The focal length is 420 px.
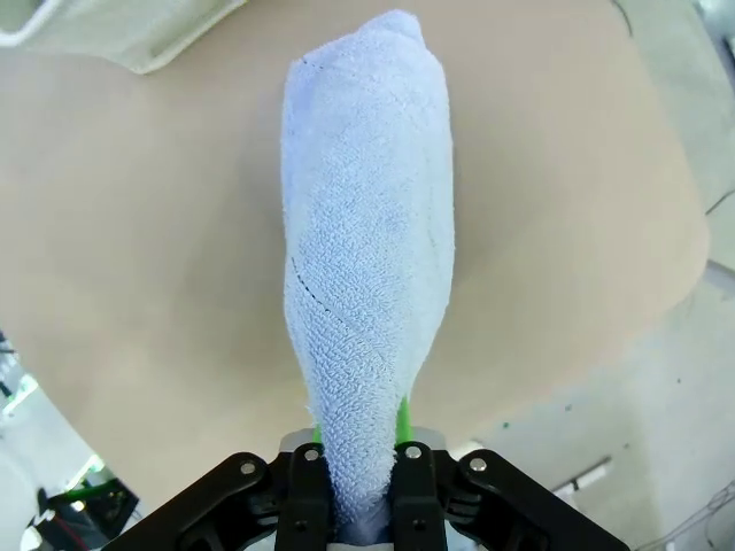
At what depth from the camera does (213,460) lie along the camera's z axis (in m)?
0.333

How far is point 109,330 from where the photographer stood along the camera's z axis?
0.973ft

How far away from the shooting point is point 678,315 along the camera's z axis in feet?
4.163

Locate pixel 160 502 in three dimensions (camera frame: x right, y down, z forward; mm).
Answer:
(-218, 229, 358)

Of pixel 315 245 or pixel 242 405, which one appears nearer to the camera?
pixel 315 245

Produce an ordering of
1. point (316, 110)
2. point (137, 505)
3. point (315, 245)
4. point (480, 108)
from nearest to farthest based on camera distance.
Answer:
point (315, 245)
point (316, 110)
point (480, 108)
point (137, 505)

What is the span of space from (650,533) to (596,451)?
1010 mm

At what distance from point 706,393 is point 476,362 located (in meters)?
1.857

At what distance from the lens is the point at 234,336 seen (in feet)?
0.965

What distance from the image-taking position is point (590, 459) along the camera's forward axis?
147.1 cm

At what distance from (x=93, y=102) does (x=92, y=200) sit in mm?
75

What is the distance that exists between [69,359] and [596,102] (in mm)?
476

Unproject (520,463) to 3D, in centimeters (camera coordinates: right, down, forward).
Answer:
(60.0, 70.6, 146.1)

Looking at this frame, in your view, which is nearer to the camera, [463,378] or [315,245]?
[315,245]

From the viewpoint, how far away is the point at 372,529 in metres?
0.091

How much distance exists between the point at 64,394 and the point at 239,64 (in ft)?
1.110

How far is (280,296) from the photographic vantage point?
283 mm

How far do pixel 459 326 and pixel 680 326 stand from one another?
4.981ft

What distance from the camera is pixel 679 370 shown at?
134.2 centimetres

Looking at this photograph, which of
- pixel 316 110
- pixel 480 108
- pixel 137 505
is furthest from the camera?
pixel 137 505

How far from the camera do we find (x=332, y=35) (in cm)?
23.0

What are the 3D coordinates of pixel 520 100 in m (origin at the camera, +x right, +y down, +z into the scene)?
(0.099, -0.118, 0.240)

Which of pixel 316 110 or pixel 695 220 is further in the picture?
pixel 695 220
